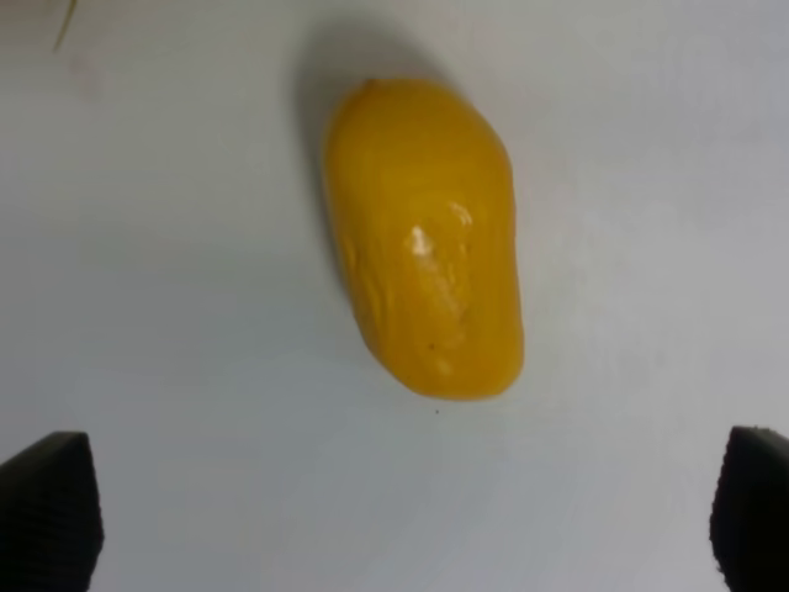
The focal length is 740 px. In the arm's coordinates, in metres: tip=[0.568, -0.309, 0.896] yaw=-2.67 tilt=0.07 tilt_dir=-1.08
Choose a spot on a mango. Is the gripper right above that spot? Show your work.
Mango: at (425, 233)
Spot straight below the gripper: (405, 280)
Offset right in the image ≈ 0.006 m
Offset up in the image ≈ 0.015 m
Image right, in the arm's axes = (cos(yaw), sin(yaw)) = (cos(-2.67), sin(-2.67)) = (-0.891, -0.454)
Image up, in the arm's axes = (-sin(yaw), cos(yaw)) = (0.454, -0.891)
Move = offset right · image right + offset up · image up = 0.006 · (-0.891, -0.454) + 0.015 · (0.454, -0.891) = (0.001, -0.016) m
Goal = tip + move = (0.568, -0.309) + (0.001, -0.016) = (0.569, -0.325) m
Distance to move = √(0.001² + (-0.016)²) = 0.016 m
Lined up (within 0.02 m)? 0.016 < 0.02, so yes
